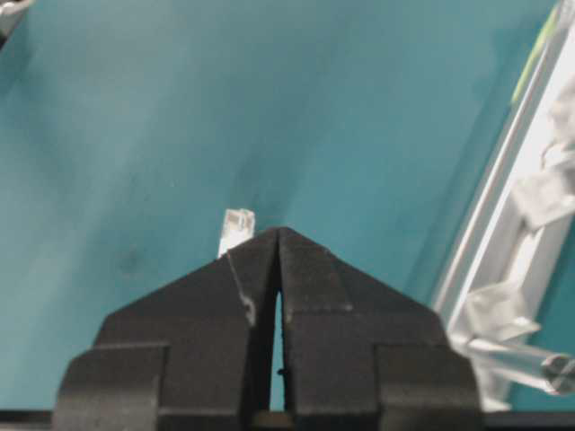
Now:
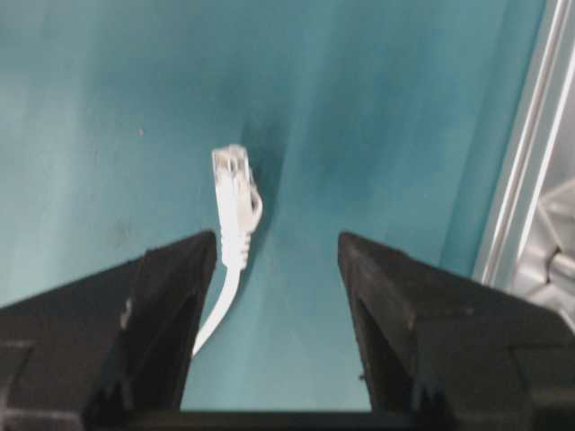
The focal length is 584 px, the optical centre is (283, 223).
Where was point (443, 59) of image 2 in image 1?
[421, 194]
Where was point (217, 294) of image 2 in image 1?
hidden
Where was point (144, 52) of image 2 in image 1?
[205, 131]
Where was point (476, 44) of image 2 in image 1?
[446, 190]
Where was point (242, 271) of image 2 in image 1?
hidden
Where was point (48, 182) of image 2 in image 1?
[99, 206]
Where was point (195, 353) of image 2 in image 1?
hidden
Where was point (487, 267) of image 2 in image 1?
hidden
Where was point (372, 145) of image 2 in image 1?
[358, 242]
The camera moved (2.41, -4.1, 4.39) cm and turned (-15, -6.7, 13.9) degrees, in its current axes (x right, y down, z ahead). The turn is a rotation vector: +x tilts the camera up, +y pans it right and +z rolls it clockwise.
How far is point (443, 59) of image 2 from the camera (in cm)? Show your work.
Same point in image 1: (421, 194)
Lens distortion: small
Without the rotation = (421, 194) rotated by (15, 6.7, -13.9) degrees = (474, -13)
Shift in y = -13 - 59 = -72 px
Pixels from centre = -13 - 223 = -236 px
Depth = (focal length · move down - pixels from centre · move ahead) / shift = (584 · (-4.1) - (-236) · 4.39) / (-72) = (-2394.4 - (-1036.04)) / (-72) = -1358.36 / (-72) = 18.9 cm
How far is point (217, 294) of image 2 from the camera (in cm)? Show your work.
Same point in image 1: hidden, so can't triangulate
Depth by eye ≈ 20.2 cm
